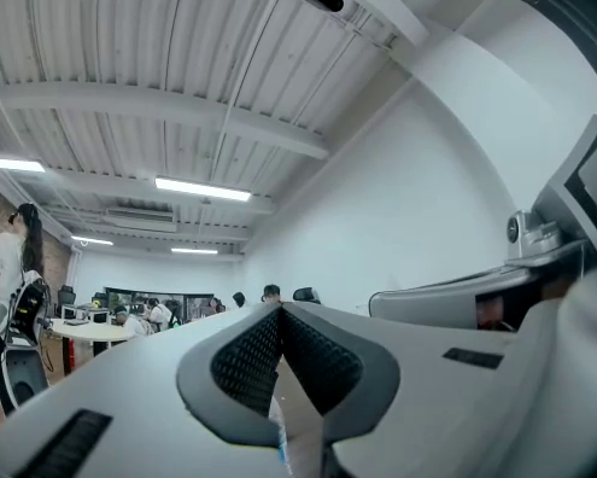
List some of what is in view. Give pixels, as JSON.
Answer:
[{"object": "standing person", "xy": [13, 264]}]

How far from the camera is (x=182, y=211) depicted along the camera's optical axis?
3718mm

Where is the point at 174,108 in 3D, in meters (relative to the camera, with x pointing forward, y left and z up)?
(1.242, 1.204, 1.234)

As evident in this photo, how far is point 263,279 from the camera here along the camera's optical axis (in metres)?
4.270

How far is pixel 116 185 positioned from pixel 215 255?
10.394 ft

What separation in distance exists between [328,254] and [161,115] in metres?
2.573

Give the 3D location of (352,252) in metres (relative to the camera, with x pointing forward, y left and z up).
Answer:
(2.146, -0.643, -0.173)

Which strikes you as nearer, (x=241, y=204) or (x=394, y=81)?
(x=394, y=81)

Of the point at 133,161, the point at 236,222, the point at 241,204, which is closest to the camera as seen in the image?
the point at 133,161

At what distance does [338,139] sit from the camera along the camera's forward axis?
2115 millimetres

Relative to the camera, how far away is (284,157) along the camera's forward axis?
266.6 cm

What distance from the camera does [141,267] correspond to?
13.424 ft

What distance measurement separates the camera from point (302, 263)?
3.012m

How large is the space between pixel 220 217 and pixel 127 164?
8.185ft

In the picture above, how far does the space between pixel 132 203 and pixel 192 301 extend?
10.731ft

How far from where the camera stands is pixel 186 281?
15.155 ft

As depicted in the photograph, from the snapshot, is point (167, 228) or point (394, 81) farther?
point (167, 228)

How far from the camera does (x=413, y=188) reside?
1513 millimetres
